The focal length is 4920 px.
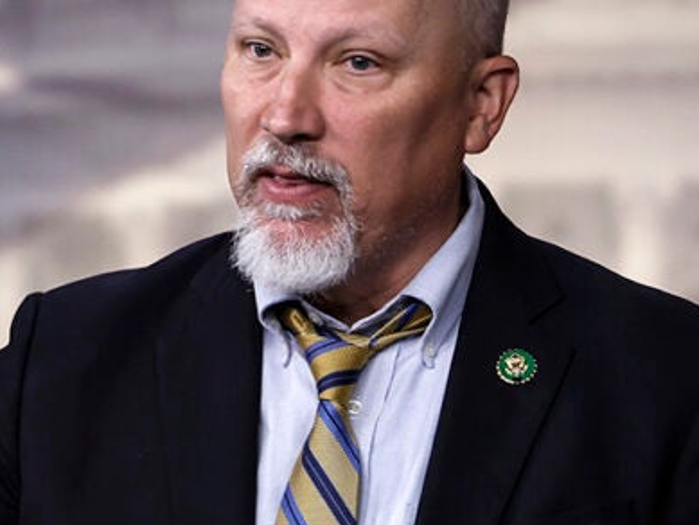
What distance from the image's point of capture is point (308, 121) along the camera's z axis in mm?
4833

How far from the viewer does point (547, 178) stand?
32.0ft

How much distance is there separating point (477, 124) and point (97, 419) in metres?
0.55

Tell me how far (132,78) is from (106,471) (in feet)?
17.6

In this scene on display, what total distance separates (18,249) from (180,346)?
17.3 ft

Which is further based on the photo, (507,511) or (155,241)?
(155,241)

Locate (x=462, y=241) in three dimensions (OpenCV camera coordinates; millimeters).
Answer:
(117, -21, 5079)

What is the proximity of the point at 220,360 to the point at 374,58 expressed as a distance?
0.34m

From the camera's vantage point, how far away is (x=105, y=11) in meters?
10.2

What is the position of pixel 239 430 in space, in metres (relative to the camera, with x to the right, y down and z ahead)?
(-0.11, 0.17, 4.83)

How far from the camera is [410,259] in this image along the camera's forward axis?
506 centimetres

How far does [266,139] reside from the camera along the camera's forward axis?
15.9 feet

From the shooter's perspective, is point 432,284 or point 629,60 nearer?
point 432,284

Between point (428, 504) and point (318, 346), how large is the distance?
13.0 inches

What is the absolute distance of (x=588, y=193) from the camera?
972 centimetres

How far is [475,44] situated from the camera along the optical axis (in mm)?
5104

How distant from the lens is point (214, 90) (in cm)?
1013

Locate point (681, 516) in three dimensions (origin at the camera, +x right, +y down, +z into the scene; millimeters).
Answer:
(312, 239, 4618)

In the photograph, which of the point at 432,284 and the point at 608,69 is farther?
the point at 608,69

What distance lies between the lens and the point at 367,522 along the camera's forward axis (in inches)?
188

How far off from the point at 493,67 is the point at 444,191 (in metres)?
0.18
